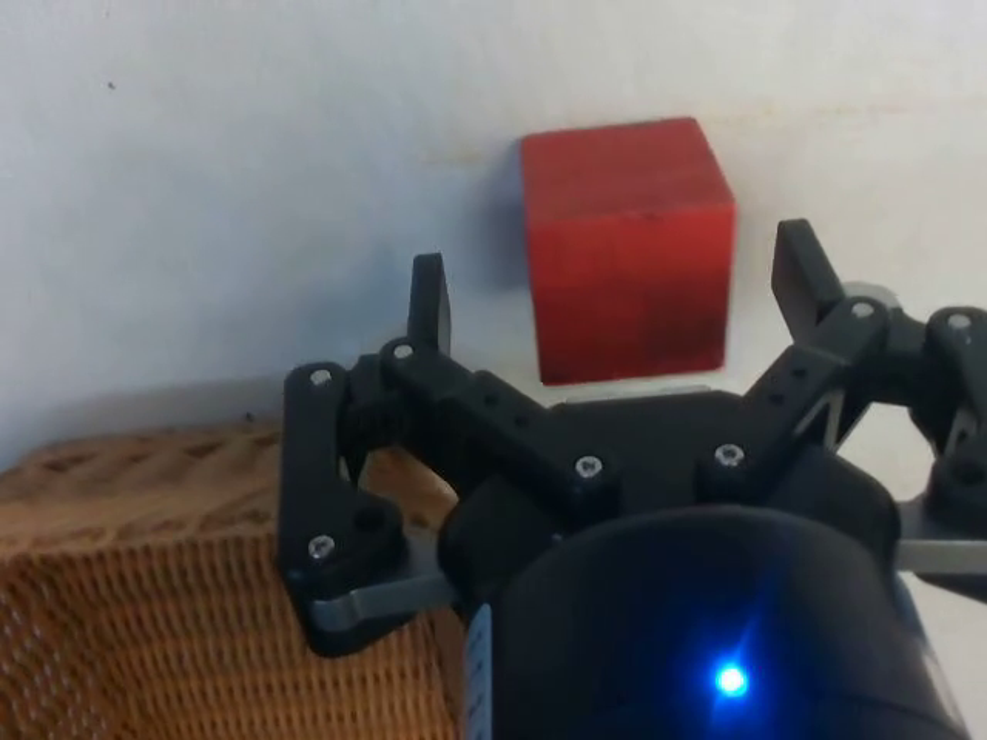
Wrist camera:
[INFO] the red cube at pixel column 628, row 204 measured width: 4.6 centimeters.
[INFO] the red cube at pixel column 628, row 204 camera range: 21.2 centimeters.
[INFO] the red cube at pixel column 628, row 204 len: 6.7 centimeters.
